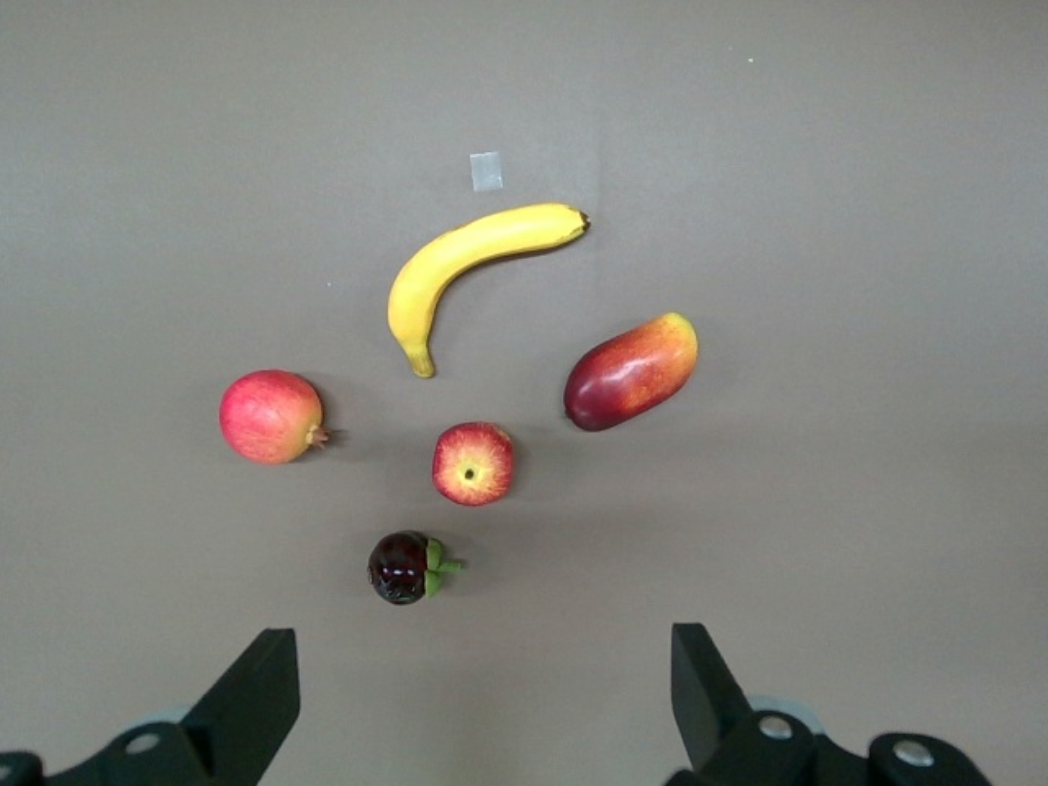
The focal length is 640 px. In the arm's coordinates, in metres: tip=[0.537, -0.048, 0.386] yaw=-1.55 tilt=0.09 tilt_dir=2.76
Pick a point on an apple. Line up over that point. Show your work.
Apple: at (472, 462)
Where the gripper would land: (534, 392)
Gap right in the image ≈ -0.048 m
Gap up in the image ≈ -0.045 m
Image right, in the arm's axes = (cos(yaw), sin(yaw)) = (cos(-1.55), sin(-1.55)) = (0.021, -1.000)
Image up, in the arm's axes = (-sin(yaw), cos(yaw)) = (1.000, 0.021)
Move = gap right × image right + gap up × image up = -0.048 × (0.021, -1.000) + (-0.045) × (1.000, 0.021) = (-0.046, 0.047) m
Target = tip + move = (0.537, -0.048) + (-0.046, 0.047) = (0.491, -0.001) m
Distance to move = √((-0.046)² + 0.047²) = 0.066 m
Lined up to begin with (within 0.02 m)? 0.066 ≥ 0.02, so no
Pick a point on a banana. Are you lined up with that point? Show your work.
Banana: at (464, 264)
Where the gripper would land: (534, 392)
Gap right in the image ≈ -0.054 m
Gap up in the image ≈ 0.109 m
Image right, in the arm's axes = (cos(yaw), sin(yaw)) = (cos(-1.55), sin(-1.55)) = (0.021, -1.000)
Image up, in the arm's axes = (-sin(yaw), cos(yaw)) = (1.000, 0.021)
Move = gap right × image right + gap up × image up = -0.054 × (0.021, -1.000) + 0.109 × (1.000, 0.021) = (0.108, 0.056) m
Target = tip + move = (0.537, -0.048) + (0.108, 0.056) = (0.645, 0.008) m
Distance to move = √(0.108² + 0.056²) = 0.122 m
Lined up (within 0.02 m)? 0.122 ≥ 0.02, so no
